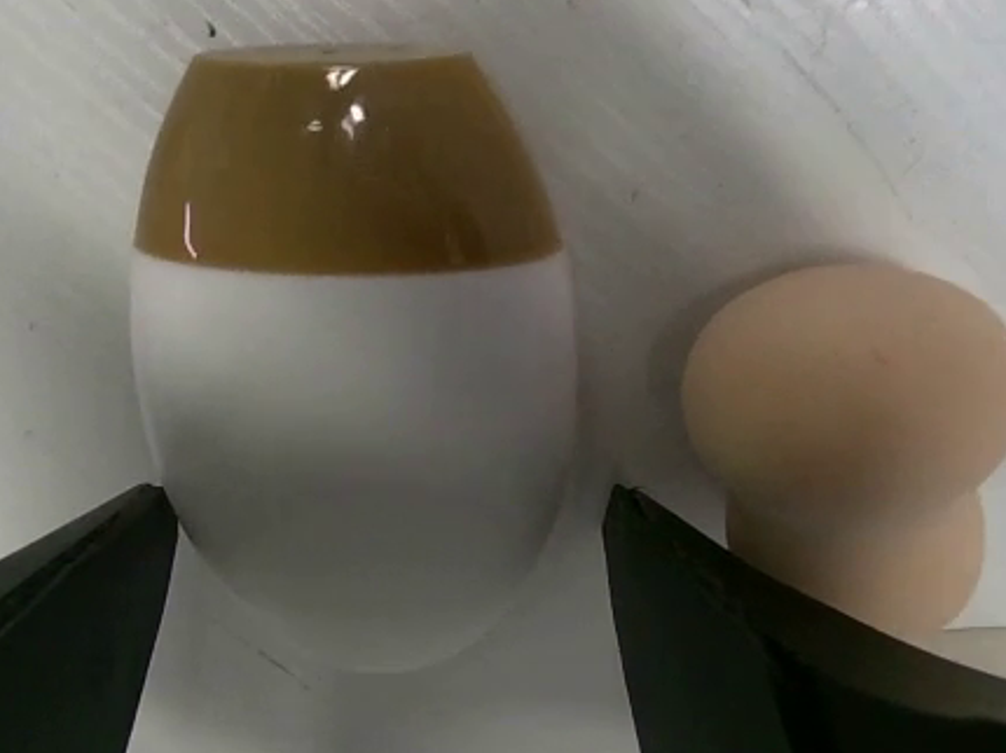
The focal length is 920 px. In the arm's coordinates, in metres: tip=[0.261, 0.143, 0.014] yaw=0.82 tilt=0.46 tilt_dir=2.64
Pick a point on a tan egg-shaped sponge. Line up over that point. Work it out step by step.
Tan egg-shaped sponge: at (855, 391)
Going straight down, the gripper lands at: (387, 508)
Error right in the image ≈ 0.057 m
Error up in the image ≈ 0.037 m
Image right, in the arm's axes = (cos(yaw), sin(yaw)) = (cos(0.82), sin(0.82)) = (0.682, 0.731)
Image up, in the arm's axes = (-sin(yaw), cos(yaw)) = (-0.731, 0.682)
Move = error right × image right + error up × image up = 0.057 × (0.682, 0.731) + 0.037 × (-0.731, 0.682) = (0.012, 0.067) m
Goal = tip + move = (0.261, 0.143) + (0.012, 0.067) = (0.273, 0.210) m
Distance to move = √(0.012² + 0.067²) = 0.068 m
Lined up to begin with (within 0.02 m)? 0.068 ≥ 0.02, so no
